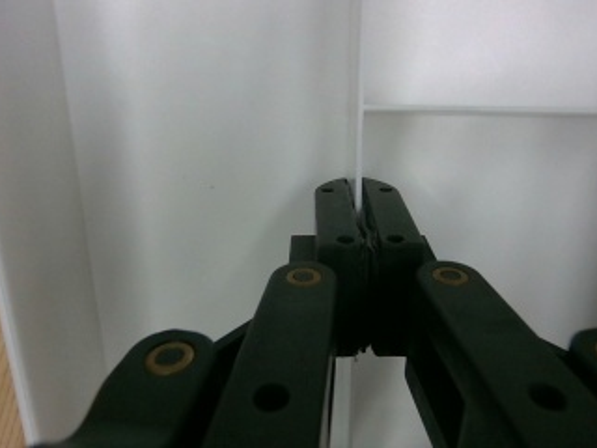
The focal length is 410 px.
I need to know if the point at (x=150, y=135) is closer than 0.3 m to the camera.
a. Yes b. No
a
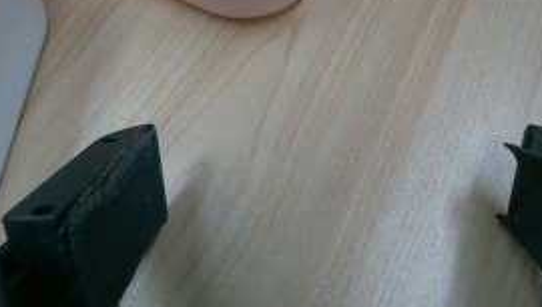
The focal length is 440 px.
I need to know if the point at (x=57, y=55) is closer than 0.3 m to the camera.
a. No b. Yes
b
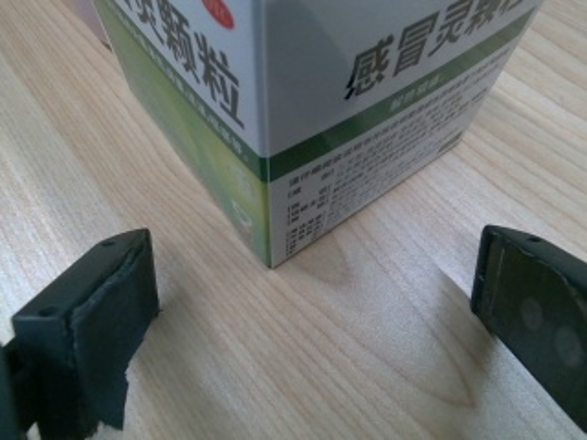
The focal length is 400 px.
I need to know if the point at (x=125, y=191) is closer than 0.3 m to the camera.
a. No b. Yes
b
